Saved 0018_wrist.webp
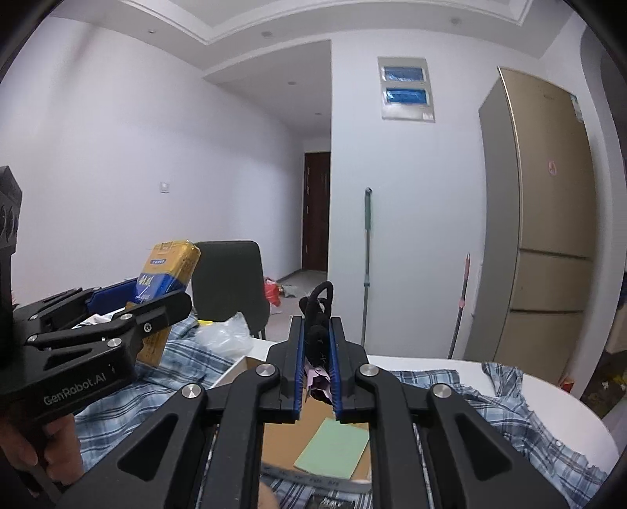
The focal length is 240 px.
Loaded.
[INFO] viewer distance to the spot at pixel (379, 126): 124.7cm.
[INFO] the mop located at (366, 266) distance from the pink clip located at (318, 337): 132.1cm.
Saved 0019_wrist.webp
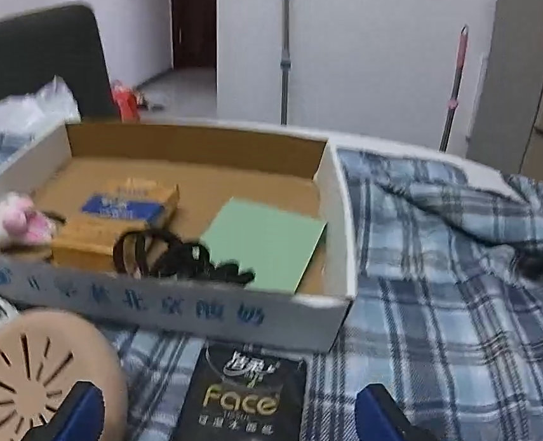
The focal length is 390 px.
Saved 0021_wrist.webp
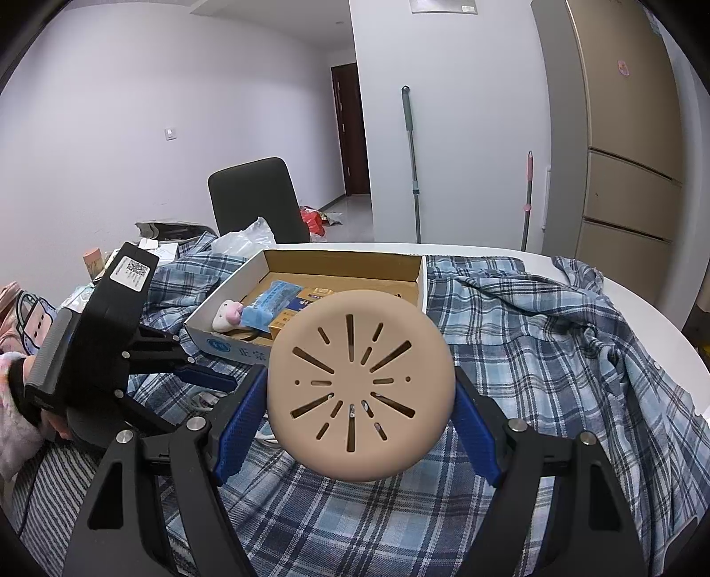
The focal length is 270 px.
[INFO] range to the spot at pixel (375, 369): 10.4cm.
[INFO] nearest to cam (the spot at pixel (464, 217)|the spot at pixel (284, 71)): The spot at pixel (464, 217).
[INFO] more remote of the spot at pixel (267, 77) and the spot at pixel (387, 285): The spot at pixel (267, 77).
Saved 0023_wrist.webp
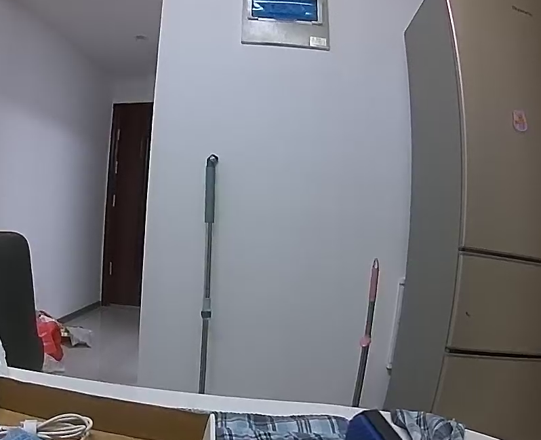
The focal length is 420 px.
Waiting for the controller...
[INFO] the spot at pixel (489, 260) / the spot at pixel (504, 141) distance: 30.6cm.
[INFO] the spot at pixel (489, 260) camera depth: 96.3cm.
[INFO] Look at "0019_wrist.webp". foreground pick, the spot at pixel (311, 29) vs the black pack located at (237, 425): The black pack located at (237, 425).
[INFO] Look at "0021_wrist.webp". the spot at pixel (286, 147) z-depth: 260.0cm.
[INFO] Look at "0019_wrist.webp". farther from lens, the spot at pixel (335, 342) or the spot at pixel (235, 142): The spot at pixel (235, 142).
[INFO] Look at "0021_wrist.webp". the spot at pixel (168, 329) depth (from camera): 30.0cm.
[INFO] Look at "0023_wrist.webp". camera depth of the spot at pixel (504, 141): 96.7cm.
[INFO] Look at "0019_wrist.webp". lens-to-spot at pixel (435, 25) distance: 113.7cm.
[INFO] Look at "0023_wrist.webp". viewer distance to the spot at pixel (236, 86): 149.0cm.
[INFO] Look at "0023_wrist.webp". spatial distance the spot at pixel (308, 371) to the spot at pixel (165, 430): 116.2cm.
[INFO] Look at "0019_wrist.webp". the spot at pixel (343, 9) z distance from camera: 117.4cm.
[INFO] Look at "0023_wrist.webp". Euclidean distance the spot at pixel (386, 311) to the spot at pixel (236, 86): 96.9cm.
